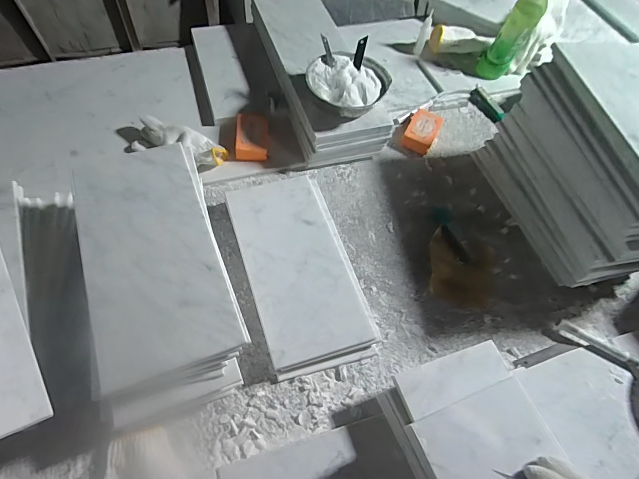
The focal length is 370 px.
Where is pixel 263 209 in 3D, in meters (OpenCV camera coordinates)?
(-0.096, -0.051, 0.624)

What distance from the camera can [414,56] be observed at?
96.2cm

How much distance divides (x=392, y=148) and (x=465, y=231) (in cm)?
22.9

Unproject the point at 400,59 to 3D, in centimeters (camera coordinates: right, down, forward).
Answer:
(19.3, -44.3, 94.4)

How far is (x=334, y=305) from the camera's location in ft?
1.844

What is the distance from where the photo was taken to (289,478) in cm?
47.1

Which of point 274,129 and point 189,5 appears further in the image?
point 189,5

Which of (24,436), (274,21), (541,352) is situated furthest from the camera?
(274,21)

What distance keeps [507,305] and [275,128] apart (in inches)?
20.66

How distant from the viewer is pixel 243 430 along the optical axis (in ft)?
1.608

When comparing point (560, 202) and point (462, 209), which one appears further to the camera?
point (462, 209)

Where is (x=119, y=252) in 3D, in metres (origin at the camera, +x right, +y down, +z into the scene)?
(-0.240, 0.016, 0.426)

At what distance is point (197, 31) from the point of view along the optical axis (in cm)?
84.5

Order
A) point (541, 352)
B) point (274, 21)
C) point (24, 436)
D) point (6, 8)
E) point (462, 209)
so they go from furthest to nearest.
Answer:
point (6, 8) → point (274, 21) → point (462, 209) → point (541, 352) → point (24, 436)

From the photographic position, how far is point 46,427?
449 mm

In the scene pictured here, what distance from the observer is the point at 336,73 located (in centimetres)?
67.9

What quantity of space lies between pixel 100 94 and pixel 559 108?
0.867 m

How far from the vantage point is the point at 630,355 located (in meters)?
0.613

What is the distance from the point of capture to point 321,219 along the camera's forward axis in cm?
63.3

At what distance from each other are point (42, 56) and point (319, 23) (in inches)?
61.38

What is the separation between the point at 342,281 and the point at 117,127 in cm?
55.4

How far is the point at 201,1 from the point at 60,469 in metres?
1.820

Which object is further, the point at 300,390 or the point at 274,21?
the point at 274,21
